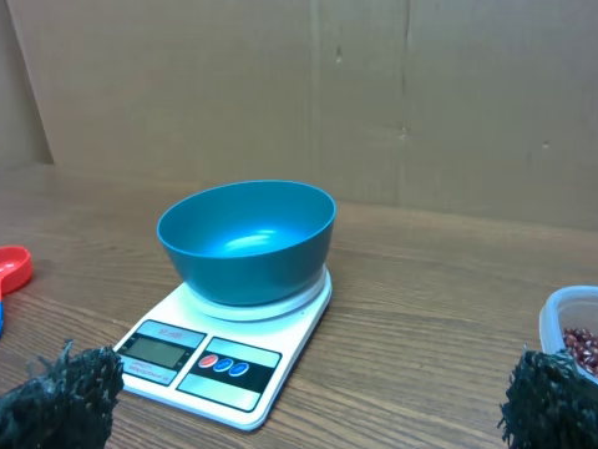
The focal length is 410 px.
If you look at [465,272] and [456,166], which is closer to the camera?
[465,272]

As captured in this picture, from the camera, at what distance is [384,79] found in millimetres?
574

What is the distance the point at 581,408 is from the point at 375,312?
13.36 inches

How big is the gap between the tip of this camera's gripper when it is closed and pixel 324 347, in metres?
0.28

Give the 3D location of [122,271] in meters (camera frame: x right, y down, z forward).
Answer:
(-0.217, 0.058, 0.509)

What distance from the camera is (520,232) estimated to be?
535 millimetres

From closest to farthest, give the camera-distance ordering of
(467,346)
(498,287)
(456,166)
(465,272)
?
(467,346) → (498,287) → (465,272) → (456,166)

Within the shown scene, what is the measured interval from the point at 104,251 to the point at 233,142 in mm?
286

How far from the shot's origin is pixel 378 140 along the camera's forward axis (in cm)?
61.3

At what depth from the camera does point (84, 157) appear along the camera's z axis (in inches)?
35.70

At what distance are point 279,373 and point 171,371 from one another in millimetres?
89

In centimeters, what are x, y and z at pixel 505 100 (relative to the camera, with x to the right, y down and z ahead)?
(27.3, -16.4, 51.8)

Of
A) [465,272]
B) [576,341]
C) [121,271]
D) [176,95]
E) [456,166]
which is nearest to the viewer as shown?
[576,341]

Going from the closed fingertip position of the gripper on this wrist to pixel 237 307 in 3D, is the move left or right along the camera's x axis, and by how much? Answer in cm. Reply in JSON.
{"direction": "left", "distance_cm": 5.8}

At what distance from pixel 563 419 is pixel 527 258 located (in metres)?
0.46

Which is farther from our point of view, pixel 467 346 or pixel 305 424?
pixel 467 346

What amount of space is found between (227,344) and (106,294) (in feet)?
0.65

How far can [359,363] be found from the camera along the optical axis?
0.34 m

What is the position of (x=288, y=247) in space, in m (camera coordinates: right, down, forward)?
(-0.008, 0.018, 0.326)

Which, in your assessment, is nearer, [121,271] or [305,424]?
[305,424]

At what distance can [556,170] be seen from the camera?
0.52 meters

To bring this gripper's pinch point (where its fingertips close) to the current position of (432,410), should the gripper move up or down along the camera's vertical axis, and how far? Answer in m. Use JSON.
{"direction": "down", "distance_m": 0.104}

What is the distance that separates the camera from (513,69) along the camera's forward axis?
50.0cm

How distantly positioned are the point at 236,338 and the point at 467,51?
0.46m

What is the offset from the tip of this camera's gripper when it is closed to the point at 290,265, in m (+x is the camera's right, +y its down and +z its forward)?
(-0.011, -0.001, 0.244)

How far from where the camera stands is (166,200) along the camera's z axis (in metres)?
0.72

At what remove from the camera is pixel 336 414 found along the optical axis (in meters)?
0.30
